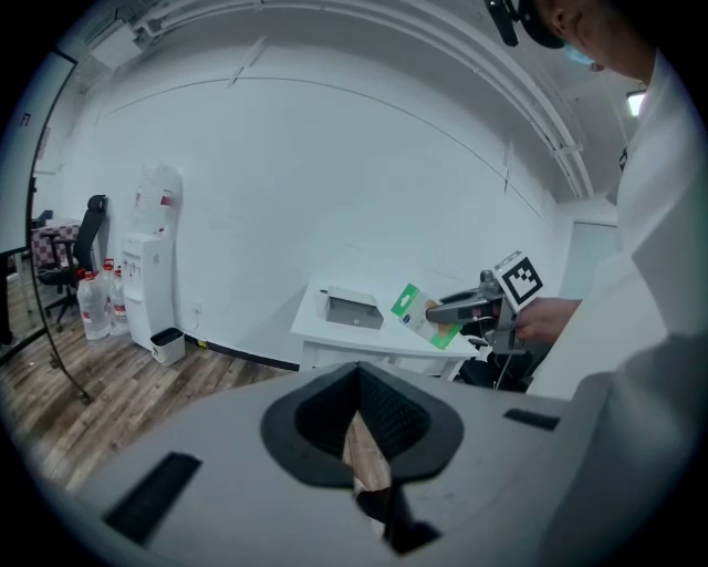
Depth check: which is nearer the camera, point <444, 178> or the package at <418, 315>?
The package at <418, 315>.
Distance of point <408, 294> from the lens? No need to be exact.
0.31 metres.
Depth estimate for point <311, 255>, please. No need to be exact.
1.02 metres.
Need depth of point <383, 263> from the camera. No need to be exact.
1.11 metres.
Roughly how far is the package at <418, 315> from point <311, 257> in the actual scene? No need to be exact.
0.86 metres.
Can you tell how far point <311, 257> is from the camera? No need to be exact.
1.02 metres.
